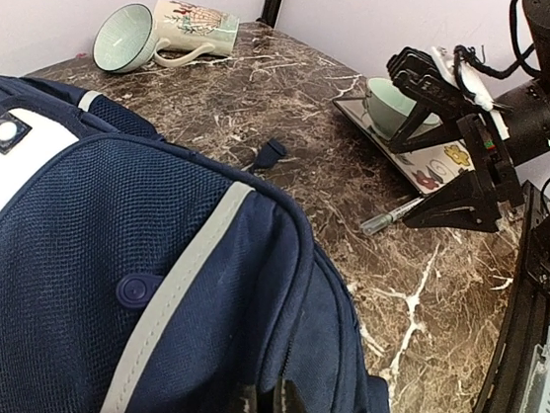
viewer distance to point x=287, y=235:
0.123 m
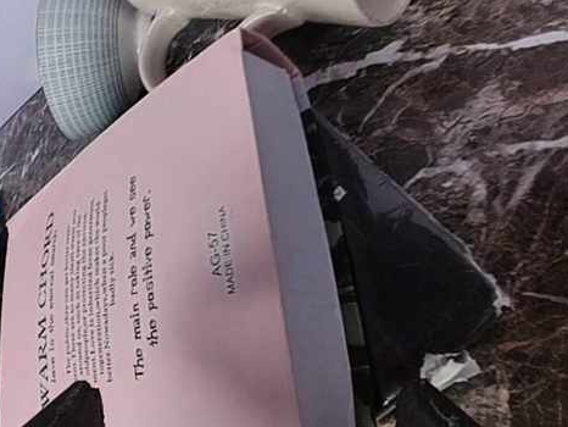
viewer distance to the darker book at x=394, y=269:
0.129 m
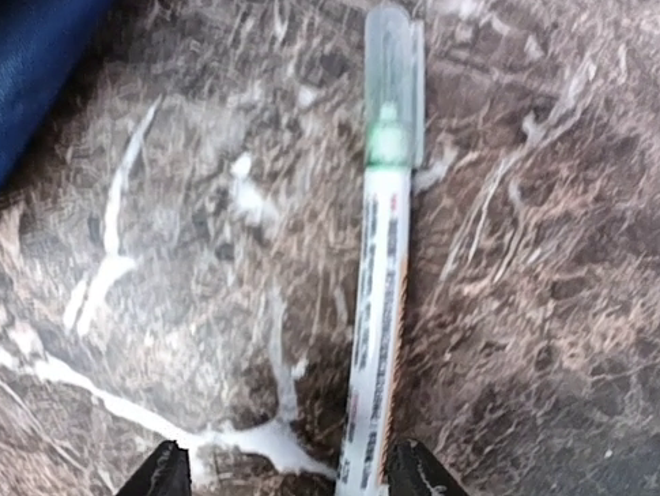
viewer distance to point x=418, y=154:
0.116 m
